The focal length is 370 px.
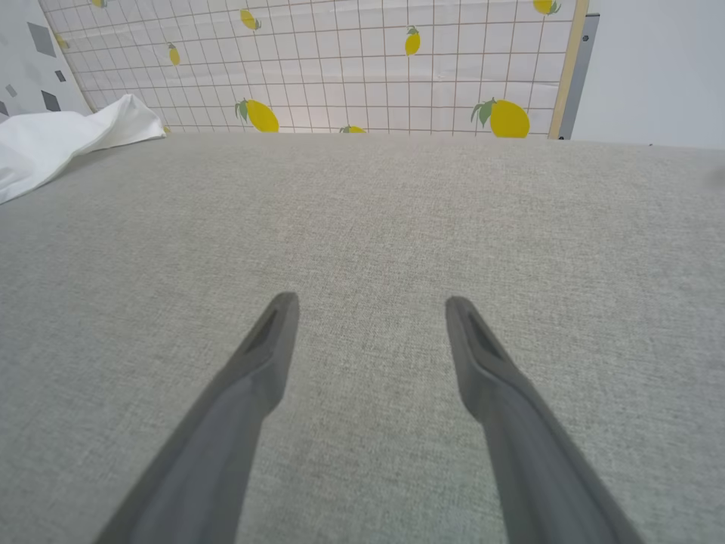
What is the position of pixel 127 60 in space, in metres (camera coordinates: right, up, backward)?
(-0.596, 0.538, -0.913)

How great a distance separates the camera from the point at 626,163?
0.883ft

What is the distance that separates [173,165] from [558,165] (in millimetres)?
315

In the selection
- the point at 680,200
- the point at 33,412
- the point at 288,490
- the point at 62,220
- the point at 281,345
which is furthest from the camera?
the point at 62,220

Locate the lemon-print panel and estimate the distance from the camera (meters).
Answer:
(365, 68), 0.776 meters

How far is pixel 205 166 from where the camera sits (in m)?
0.315

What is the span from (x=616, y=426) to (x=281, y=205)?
8.29 inches

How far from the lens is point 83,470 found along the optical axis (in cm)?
13.2

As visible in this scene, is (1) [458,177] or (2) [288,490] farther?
(1) [458,177]

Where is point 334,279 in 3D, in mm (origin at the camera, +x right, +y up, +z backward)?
(-14, -4, -189)

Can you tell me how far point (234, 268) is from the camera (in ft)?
0.664

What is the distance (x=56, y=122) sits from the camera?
0.355 metres

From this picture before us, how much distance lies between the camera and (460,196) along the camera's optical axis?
240mm

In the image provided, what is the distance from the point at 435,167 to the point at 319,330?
171 millimetres

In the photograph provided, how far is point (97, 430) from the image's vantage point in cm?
14.2

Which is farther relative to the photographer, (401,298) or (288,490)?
(401,298)

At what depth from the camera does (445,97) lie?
0.769 m

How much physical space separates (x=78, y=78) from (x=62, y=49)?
0.244 feet
